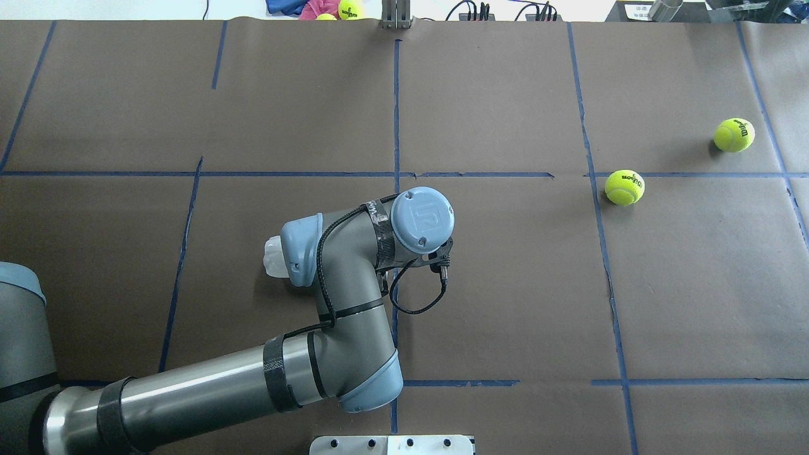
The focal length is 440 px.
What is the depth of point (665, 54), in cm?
101.6
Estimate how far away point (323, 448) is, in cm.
70.8
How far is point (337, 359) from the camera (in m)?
0.467
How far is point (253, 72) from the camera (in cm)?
98.0
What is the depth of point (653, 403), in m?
0.751
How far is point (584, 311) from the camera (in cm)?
79.7
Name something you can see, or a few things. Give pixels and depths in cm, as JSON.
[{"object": "yellow tennis ball", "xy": [625, 188], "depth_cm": 82.5}, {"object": "pink cloth", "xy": [312, 9], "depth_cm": 115.9}, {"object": "silver metal cup", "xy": [662, 11], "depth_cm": 107.9}, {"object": "yellow tennis ball", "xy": [732, 134], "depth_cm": 87.6}, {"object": "aluminium frame post", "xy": [395, 14], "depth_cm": 99.0}, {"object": "yellow tennis ball on cloth", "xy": [347, 9], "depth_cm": 112.1}]
